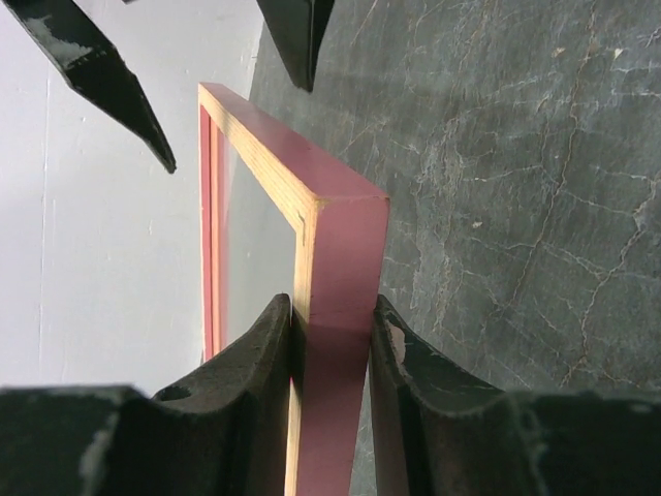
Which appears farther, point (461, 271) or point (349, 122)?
point (349, 122)

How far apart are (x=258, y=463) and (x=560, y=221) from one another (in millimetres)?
134

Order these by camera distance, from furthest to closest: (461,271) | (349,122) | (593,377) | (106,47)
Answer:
(349,122) → (461,271) → (106,47) → (593,377)

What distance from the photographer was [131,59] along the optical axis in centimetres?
55.6

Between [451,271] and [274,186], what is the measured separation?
103 mm

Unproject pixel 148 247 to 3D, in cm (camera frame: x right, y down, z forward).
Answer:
(-27.0, -0.1, 66.4)

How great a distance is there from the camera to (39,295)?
0.64 m

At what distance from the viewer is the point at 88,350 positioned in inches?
27.76

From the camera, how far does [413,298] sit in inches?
9.09

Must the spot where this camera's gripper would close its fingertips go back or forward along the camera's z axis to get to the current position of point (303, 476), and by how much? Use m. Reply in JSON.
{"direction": "back", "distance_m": 0.021}

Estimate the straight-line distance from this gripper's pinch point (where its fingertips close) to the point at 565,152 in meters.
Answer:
0.10

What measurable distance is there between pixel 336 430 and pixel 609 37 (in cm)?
15.3

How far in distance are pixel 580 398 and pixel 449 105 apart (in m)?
0.20

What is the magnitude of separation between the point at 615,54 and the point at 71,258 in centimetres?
67.9

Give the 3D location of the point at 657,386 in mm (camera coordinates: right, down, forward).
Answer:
(93, 39, 124)

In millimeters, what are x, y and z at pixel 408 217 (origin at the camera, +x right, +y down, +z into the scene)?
(42, -16, 241)

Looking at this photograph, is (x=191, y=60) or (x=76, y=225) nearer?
(x=191, y=60)

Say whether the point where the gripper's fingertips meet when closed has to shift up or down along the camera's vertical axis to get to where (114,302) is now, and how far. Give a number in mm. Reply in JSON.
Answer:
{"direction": "down", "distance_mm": 64}

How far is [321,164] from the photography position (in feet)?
0.44

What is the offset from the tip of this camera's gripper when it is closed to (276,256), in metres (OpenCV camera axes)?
(-0.054, -0.010, 0.290)

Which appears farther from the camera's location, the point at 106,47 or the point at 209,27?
the point at 209,27

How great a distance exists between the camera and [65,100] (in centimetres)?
55.3

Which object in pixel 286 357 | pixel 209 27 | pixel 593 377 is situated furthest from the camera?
pixel 209 27

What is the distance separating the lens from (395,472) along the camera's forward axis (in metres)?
0.08

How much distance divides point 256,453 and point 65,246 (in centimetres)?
66.4

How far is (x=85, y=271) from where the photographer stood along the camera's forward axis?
2.132ft

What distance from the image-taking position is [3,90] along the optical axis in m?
0.53
